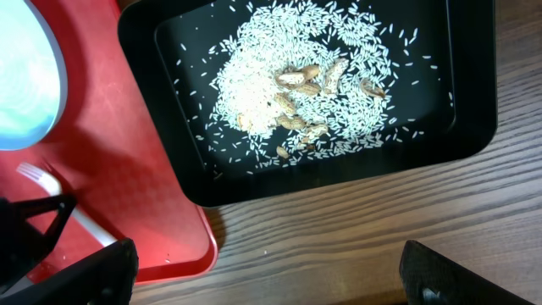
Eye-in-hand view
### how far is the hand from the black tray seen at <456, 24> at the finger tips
roughly 23.2cm

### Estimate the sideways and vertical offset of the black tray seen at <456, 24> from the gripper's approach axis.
It's 14.6cm right and 7.4cm up in the gripper's frame.

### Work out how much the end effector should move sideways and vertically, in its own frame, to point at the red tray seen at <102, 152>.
The sideways and vertical offset from the gripper's axis to the red tray seen at <102, 152> is 18.8cm left and 5.7cm down.

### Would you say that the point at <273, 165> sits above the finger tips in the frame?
Yes.

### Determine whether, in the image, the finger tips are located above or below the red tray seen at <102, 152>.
The finger tips appear below the red tray seen at <102, 152> in the image.

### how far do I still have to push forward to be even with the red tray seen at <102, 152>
Around 20.6cm to go.

